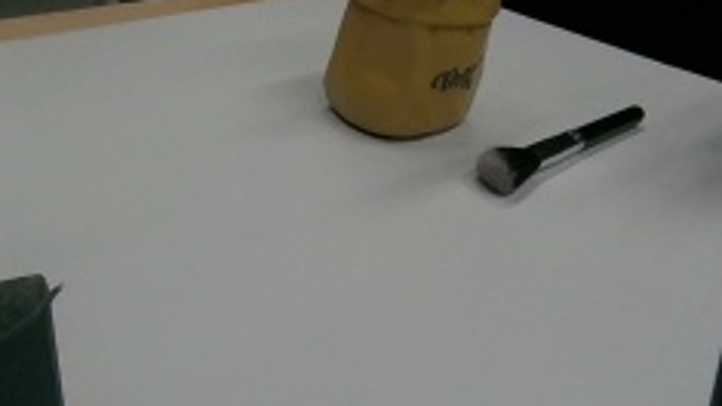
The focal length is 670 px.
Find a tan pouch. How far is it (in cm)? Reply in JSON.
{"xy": [404, 69], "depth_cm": 32.3}
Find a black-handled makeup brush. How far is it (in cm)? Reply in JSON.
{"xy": [508, 164], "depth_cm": 30.7}
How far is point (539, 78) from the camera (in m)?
0.454
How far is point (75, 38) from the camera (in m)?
0.417
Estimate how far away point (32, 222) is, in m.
0.254
